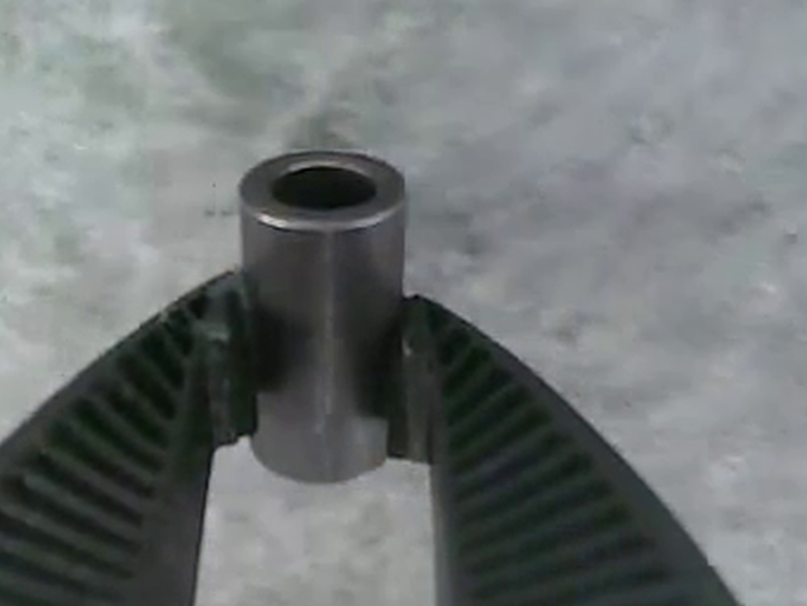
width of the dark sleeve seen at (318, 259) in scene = 0.6 inches
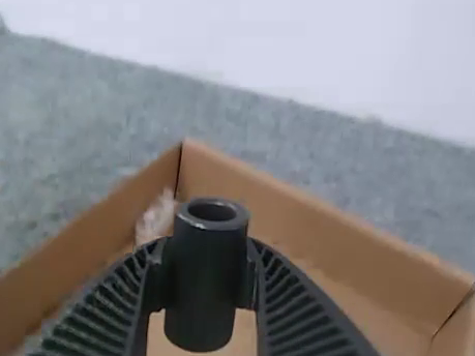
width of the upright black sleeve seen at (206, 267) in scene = 0.8 inches
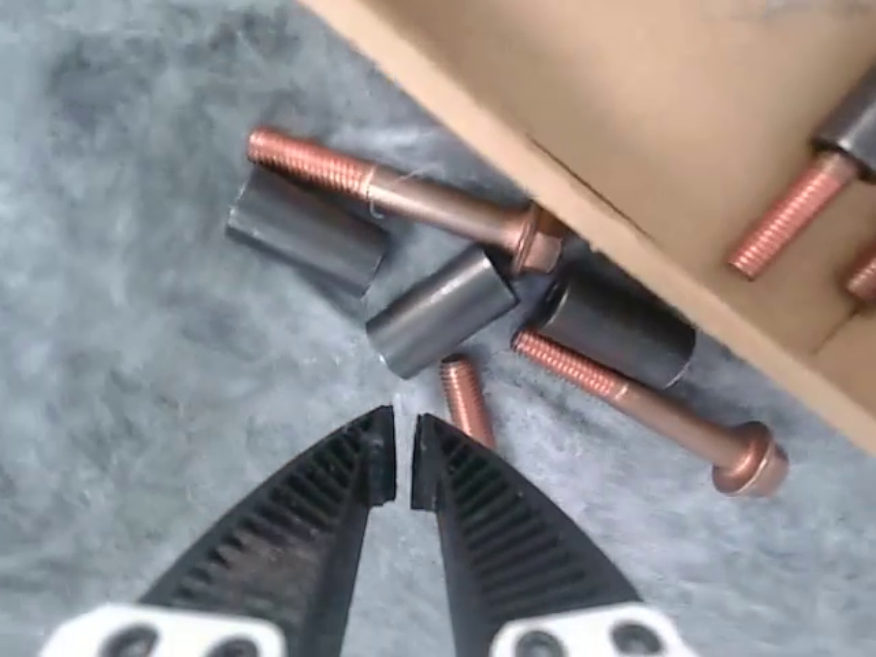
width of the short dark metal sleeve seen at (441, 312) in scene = 0.7 inches
